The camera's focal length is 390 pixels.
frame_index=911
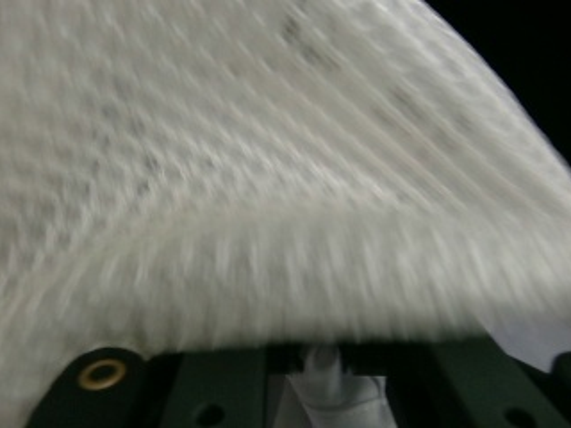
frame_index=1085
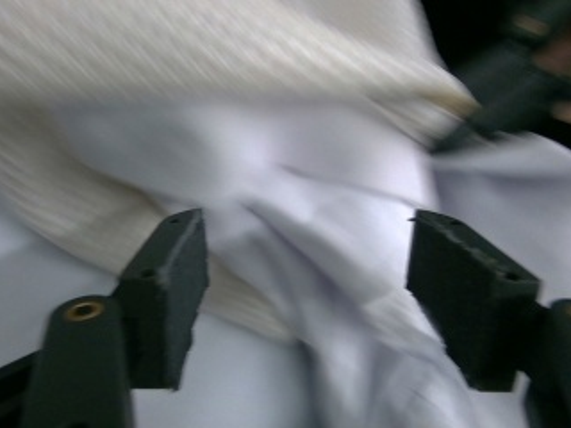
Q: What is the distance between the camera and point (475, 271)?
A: 77 millimeters, roughly.
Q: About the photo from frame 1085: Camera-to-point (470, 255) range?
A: The camera is 78 millimeters from point (470, 255).
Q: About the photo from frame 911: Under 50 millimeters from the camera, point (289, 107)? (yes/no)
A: no
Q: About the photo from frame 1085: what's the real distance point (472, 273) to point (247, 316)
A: Roughly 118 millimeters.
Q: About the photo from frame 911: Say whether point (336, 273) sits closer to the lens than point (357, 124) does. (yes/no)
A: yes
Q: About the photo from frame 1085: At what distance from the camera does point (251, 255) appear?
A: Depth: 165 millimeters.
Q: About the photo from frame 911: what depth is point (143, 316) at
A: Its depth is about 75 millimeters.
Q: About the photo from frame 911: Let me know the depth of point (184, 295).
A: It's roughly 75 millimeters from the lens.
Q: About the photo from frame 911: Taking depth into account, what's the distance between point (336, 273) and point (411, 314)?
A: Best guess: 16 millimeters.
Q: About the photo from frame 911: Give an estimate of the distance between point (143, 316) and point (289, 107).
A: Straight line: 64 millimeters.
